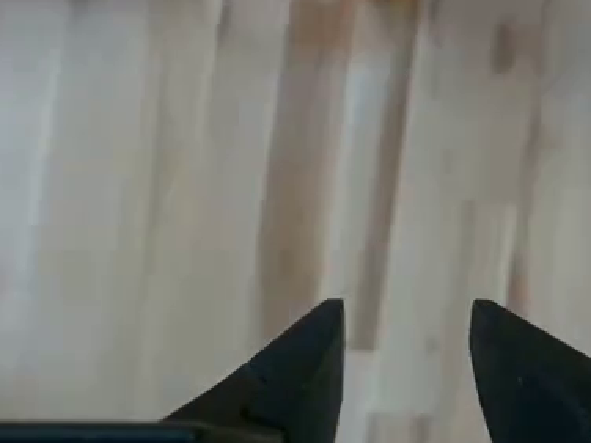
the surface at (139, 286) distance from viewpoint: 13.2 inches.
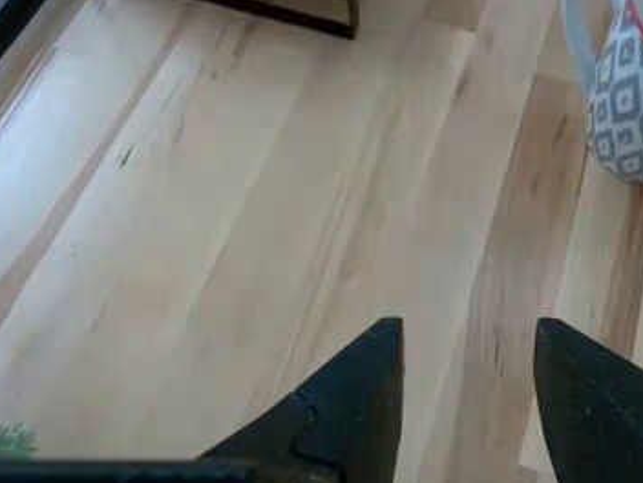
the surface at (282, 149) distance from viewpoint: 13.9 inches.
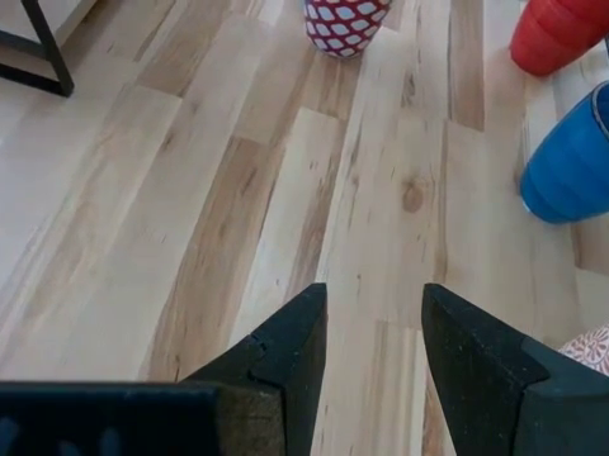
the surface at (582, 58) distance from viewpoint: 19.0 inches.
